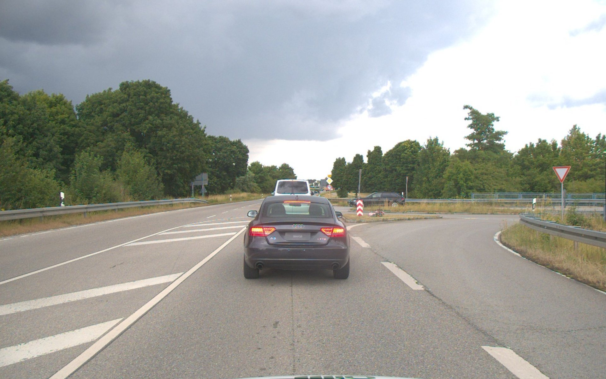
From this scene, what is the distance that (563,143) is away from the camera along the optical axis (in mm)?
74934

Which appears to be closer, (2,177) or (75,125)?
(2,177)

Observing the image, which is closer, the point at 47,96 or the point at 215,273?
the point at 215,273

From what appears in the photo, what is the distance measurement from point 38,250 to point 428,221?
1859 centimetres

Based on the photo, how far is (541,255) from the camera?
11.9 metres

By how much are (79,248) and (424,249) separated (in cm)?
896

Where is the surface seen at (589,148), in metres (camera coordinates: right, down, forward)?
(34.22, -4.41, 61.96)

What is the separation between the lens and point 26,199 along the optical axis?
849 inches

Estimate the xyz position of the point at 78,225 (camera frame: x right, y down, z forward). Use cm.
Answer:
(-936, 153, 2080)

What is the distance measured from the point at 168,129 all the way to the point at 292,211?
147ft

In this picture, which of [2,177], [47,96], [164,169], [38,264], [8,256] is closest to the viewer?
[38,264]

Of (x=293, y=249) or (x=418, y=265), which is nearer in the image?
(x=293, y=249)

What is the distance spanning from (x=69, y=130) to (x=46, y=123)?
22.8ft

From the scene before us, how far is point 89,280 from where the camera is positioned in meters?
8.51

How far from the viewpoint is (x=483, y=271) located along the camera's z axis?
976cm

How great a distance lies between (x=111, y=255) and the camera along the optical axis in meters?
11.6

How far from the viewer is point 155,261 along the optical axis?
10849 millimetres

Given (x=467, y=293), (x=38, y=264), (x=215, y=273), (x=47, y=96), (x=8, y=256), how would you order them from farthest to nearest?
1. (x=47, y=96)
2. (x=8, y=256)
3. (x=38, y=264)
4. (x=215, y=273)
5. (x=467, y=293)

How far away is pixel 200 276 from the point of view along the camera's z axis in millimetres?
8898

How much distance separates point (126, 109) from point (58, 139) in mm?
8018

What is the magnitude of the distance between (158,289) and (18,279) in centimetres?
265

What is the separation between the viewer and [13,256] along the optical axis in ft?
37.4

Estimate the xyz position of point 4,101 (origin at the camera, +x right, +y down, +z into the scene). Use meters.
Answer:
(-25.09, -6.70, 42.12)
